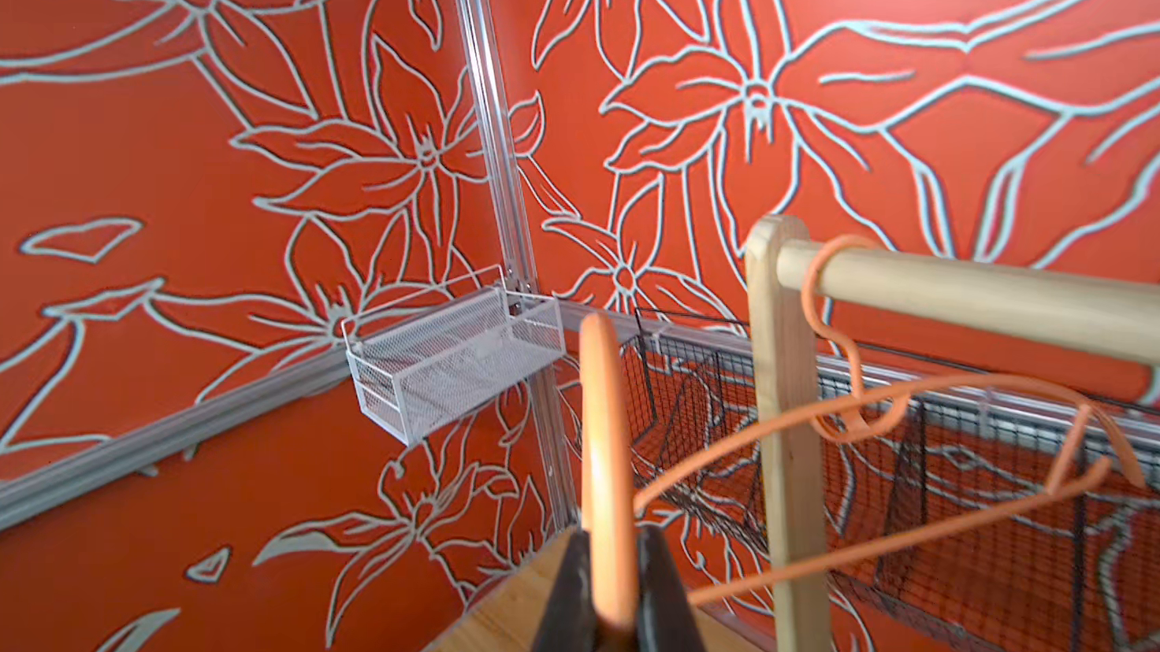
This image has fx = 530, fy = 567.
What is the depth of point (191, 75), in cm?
57.4
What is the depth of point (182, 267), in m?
0.580
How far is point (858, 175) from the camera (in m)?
0.487
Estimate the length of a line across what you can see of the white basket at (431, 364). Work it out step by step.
True size: about 28.0 cm
Edges: (356, 387), (562, 331)
Apparent size = sqrt((562 - 356)^2 + (387 - 331)^2) = 213 px
